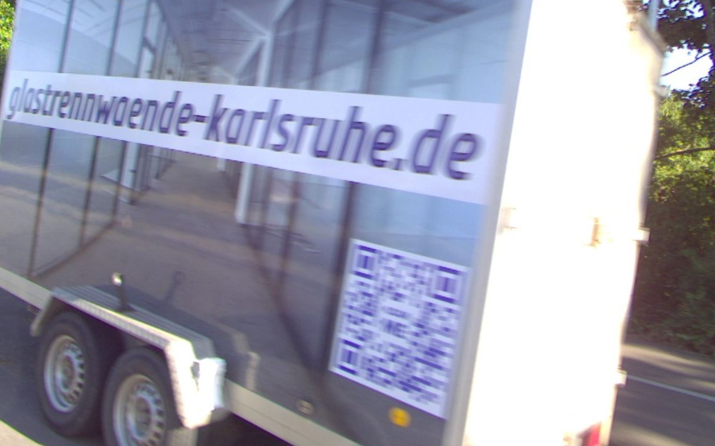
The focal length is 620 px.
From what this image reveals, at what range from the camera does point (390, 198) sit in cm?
245

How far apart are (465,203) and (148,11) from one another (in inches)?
89.2

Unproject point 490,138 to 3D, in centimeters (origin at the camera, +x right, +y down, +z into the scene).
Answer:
(48, -29, 220)

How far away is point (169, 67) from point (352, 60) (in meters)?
1.26

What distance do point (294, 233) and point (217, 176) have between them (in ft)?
1.93

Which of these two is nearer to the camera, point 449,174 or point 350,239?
point 449,174

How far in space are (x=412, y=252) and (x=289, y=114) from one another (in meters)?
0.83

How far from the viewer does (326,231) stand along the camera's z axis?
103 inches

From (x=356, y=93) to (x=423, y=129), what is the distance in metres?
0.35

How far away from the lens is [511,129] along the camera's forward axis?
7.00 ft

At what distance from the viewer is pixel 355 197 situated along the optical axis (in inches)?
100.0

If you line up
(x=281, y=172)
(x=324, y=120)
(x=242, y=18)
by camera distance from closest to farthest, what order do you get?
(x=324, y=120)
(x=281, y=172)
(x=242, y=18)

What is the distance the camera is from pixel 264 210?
9.23 ft

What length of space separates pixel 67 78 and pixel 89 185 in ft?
2.56

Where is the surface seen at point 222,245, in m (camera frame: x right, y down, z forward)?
(-0.64, 0.10, 2.99)

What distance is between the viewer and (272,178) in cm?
281

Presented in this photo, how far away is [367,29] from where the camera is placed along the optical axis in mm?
2530

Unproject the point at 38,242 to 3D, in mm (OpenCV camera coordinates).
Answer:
(-2038, 115, 4043)

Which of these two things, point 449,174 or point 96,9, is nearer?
point 449,174

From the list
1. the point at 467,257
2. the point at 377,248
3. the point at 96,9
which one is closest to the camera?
the point at 467,257

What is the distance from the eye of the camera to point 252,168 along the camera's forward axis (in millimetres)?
2916

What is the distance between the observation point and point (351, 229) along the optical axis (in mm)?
2514

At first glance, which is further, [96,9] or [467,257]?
[96,9]
